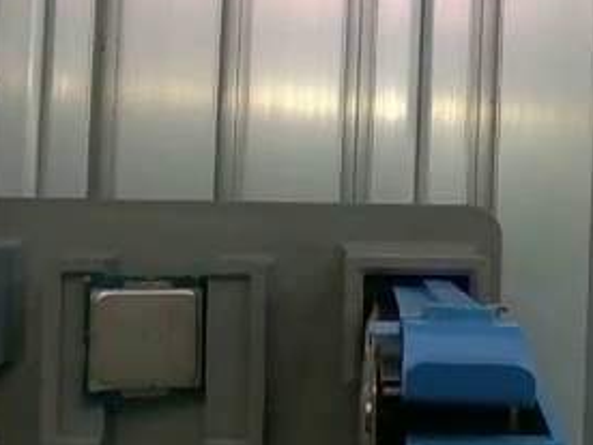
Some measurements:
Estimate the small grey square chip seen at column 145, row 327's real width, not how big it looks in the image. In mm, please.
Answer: 31 millimeters.
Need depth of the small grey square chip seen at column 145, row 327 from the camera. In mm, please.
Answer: 250 millimeters.
